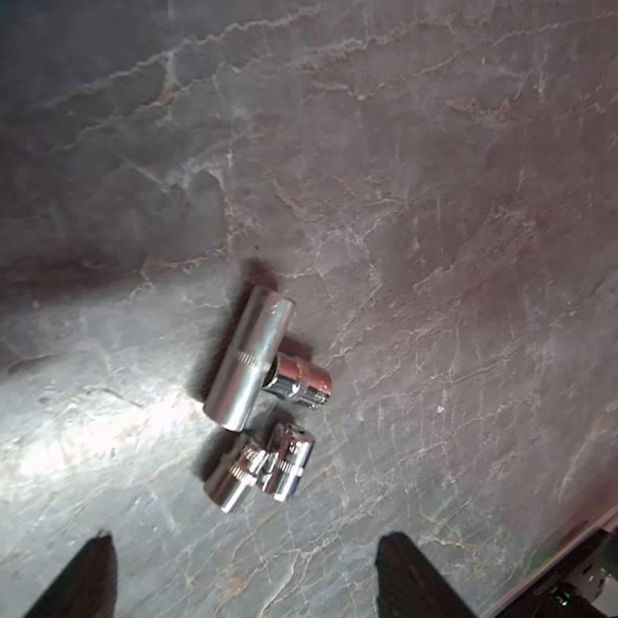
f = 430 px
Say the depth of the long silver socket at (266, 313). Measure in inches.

5.9 in.

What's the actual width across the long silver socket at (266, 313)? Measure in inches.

0.7 in.

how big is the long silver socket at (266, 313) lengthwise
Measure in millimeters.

47 mm.

